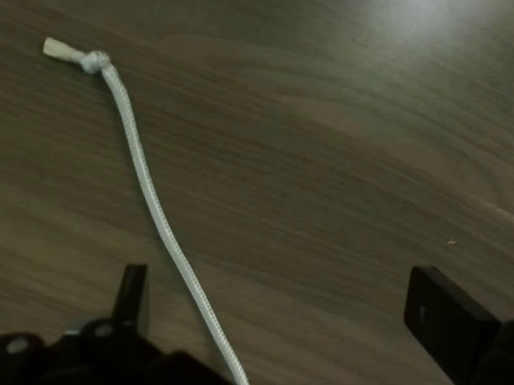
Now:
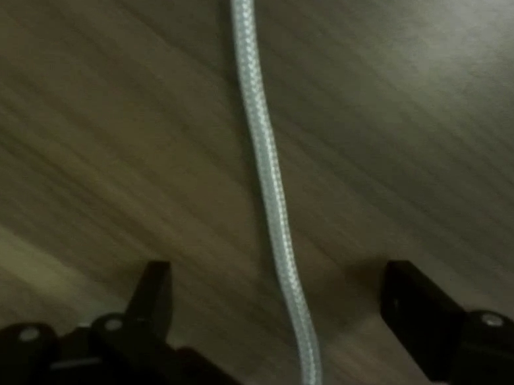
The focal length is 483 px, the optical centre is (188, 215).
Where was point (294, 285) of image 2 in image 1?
[224, 343]
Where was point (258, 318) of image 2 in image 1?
[209, 363]
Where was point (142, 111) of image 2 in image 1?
[109, 265]
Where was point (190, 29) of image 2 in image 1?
[125, 216]
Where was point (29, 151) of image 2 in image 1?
[51, 300]
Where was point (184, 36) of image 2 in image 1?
[123, 221]
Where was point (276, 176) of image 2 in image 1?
[195, 282]
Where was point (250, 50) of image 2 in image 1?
[160, 220]
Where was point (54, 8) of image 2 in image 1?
[49, 225]
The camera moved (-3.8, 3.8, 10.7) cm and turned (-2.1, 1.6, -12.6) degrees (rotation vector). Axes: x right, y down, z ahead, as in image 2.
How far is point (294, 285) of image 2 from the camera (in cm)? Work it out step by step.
Same point in image 1: (224, 343)
Lens distortion: small
Without the rotation = (224, 343) rotated by (2.1, -1.6, 12.6) degrees = (184, 327)
Disparity in x = 184 − 294 = -110 px
Pixels from centre = 184 − 188 = -4 px
Depth = (focal length × move right − pixels from centre × move ahead) / disparity = (483 × (-3.8) − (-4) × 10.7) / (-110) = (-1835.4 − (-42.8)) / (-110) = -1792.6 / (-110) = 16.3 cm
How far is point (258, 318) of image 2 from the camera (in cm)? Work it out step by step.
Same point in image 1: (209, 363)
Lens distortion: small
Without the rotation = (209, 363) rotated by (2.1, -1.6, 12.6) degrees = (165, 344)
Disparity in x = 165 − 258 = -93 px
Pixels from centre = 165 − 188 = -23 px
Depth = (focal length × move right − pixels from centre × move ahead) / disparity = (483 × (-3.8) − (-23) × 10.7) / (-93) = (-1835.4 − (-246.1)) / (-93) = -1589.3 / (-93) = 17.1 cm
